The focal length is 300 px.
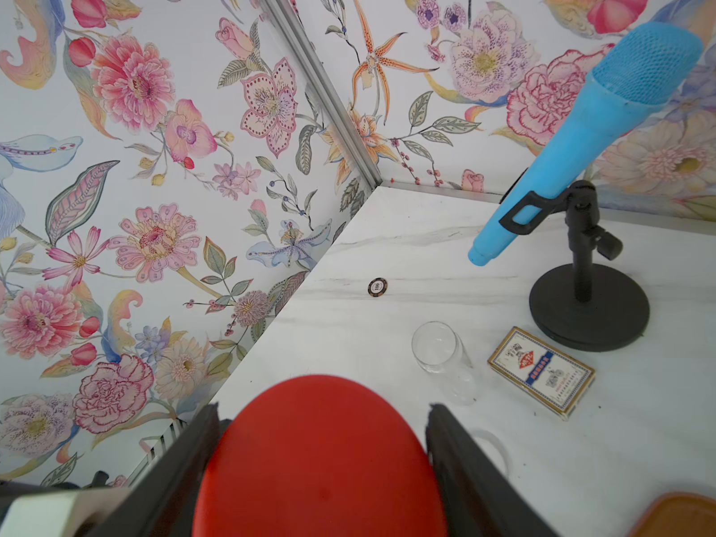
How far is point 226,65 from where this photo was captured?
539 millimetres

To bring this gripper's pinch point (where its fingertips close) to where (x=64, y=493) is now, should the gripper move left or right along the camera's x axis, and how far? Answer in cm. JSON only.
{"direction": "left", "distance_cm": 5.4}

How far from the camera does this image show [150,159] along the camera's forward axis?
1.641 feet

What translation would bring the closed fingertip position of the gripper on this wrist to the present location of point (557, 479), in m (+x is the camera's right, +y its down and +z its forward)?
(0.212, 0.153, 0.246)

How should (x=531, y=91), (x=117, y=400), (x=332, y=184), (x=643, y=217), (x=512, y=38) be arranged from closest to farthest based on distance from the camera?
(x=512, y=38) → (x=531, y=91) → (x=643, y=217) → (x=117, y=400) → (x=332, y=184)

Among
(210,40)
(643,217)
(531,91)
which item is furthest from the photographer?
(210,40)

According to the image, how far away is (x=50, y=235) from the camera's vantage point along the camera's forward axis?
1.428 ft

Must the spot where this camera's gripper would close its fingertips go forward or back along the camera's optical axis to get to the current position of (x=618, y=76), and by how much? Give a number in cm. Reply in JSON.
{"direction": "forward", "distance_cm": 11.6}

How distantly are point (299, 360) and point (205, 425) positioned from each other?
53.2 centimetres

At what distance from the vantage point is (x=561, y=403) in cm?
36.2

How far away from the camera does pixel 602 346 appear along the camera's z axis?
38.1cm

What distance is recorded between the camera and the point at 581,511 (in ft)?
1.061

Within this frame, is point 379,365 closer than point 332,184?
Yes

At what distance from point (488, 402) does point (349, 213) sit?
56.9 cm

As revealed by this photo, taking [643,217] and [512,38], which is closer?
[512,38]

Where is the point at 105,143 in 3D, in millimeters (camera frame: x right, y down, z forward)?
(-427, -196, 451)

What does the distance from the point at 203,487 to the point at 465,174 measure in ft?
2.126

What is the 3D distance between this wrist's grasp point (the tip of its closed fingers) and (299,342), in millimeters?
543

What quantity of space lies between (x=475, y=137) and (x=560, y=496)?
0.474 m

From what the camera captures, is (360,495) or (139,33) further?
(139,33)

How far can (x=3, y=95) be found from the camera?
0.361 m

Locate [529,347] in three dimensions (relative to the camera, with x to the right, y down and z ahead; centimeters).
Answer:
(21.0, 9.0, 40.7)

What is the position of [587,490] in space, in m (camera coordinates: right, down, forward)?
(0.219, 0.201, 0.329)

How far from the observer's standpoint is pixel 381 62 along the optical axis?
539 millimetres

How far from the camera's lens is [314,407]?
86 millimetres

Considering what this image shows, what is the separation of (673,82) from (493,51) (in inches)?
10.76

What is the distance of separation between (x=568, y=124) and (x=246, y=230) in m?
0.588
